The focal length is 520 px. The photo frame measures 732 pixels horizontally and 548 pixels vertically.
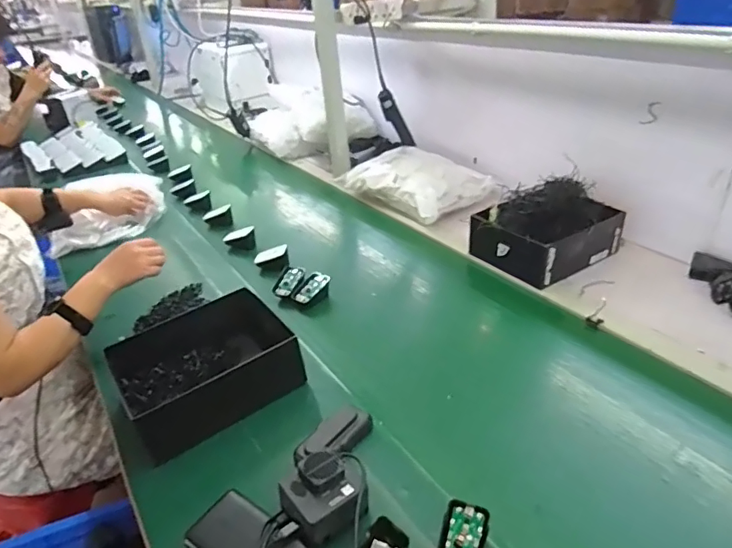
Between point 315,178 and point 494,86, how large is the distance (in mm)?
667

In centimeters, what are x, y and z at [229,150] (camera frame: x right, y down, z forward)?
(-52.5, -47.5, 198.9)

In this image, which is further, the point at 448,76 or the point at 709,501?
the point at 448,76

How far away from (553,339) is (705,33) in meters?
0.56

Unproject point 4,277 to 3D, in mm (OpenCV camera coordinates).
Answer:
(-583, 6, 837)

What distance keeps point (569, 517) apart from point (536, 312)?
0.42 m

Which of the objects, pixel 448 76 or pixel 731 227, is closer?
pixel 731 227

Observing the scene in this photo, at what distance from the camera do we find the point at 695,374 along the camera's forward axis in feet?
2.41

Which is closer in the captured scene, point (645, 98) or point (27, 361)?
point (27, 361)

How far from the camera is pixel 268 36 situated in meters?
2.21

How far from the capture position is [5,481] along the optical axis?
3.018 ft

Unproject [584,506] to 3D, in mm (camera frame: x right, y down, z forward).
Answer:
(254, 270, 601)

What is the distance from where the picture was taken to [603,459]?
0.63 meters

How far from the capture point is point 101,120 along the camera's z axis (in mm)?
2260

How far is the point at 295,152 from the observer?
1708mm

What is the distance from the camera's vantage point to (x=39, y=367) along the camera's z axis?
822 mm

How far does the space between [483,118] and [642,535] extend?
103.3 cm

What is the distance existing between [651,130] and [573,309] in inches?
15.33

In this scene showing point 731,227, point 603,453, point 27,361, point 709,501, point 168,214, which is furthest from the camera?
point 168,214

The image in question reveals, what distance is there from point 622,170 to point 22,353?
3.647ft

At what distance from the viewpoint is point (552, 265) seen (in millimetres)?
926

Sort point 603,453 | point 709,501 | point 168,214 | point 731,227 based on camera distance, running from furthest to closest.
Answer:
point 168,214, point 731,227, point 603,453, point 709,501

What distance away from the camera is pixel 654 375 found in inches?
30.39
